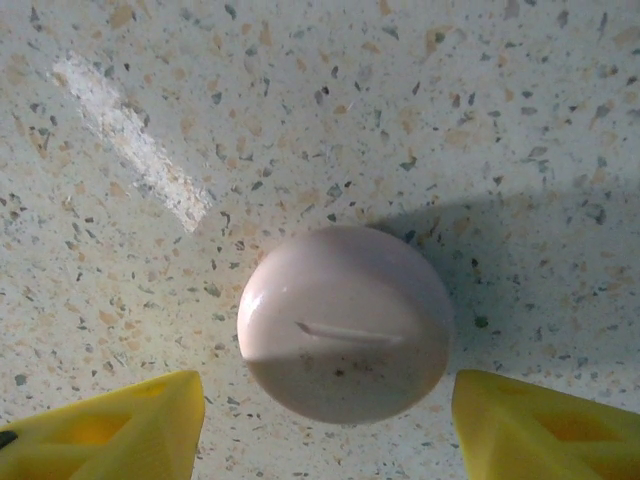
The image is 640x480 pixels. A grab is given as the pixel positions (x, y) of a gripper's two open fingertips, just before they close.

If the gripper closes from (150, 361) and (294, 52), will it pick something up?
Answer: No

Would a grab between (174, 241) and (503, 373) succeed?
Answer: Yes

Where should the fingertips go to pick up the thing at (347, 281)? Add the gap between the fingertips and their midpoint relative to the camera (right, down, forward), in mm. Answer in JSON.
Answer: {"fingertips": [[202, 303], [496, 315]], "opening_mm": 72, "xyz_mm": [6, 16, 96]}

